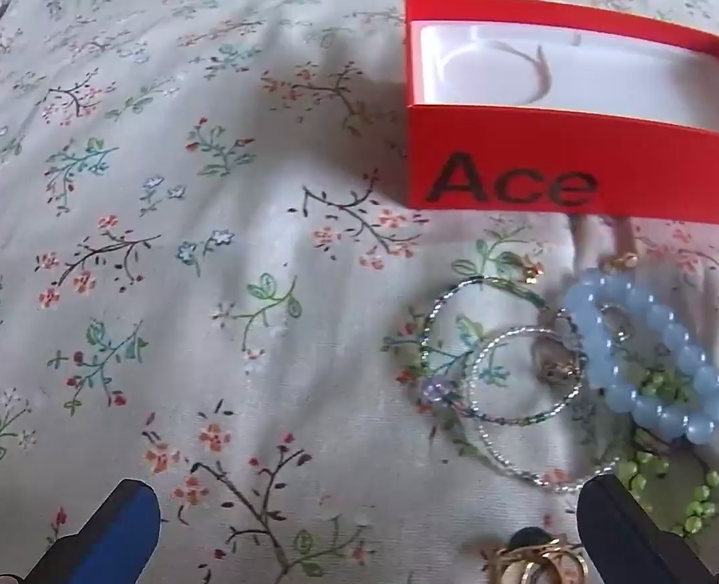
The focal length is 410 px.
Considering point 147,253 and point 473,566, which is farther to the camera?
point 147,253

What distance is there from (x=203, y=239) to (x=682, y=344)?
197mm

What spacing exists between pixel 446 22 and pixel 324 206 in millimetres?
113

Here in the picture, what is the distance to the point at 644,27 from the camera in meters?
0.195

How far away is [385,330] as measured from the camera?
0.177m

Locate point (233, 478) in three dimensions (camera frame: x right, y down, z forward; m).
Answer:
(-0.042, 0.060, 0.148)

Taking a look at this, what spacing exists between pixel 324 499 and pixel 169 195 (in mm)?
151

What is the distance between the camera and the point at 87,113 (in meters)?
0.254

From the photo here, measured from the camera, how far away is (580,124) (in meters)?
0.158

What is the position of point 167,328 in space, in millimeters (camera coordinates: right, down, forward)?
(-73, 13, 175)

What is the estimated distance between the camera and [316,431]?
0.519 ft

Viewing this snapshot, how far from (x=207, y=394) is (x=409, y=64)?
0.477 feet

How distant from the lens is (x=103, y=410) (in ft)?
0.518

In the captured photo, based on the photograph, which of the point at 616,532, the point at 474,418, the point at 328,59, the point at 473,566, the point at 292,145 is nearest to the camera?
the point at 616,532

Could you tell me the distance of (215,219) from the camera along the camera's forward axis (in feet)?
0.656

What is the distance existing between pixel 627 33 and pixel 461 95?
106 millimetres

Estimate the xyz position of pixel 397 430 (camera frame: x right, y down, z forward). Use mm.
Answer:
(13, 46, 157)

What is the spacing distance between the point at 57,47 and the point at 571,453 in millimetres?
483

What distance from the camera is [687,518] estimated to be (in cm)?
12.7

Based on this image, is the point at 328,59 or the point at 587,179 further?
the point at 328,59

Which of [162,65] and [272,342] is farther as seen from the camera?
[162,65]

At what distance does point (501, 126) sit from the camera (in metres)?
0.165

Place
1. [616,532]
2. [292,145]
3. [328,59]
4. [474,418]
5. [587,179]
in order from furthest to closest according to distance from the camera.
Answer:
1. [328,59]
2. [292,145]
3. [587,179]
4. [474,418]
5. [616,532]
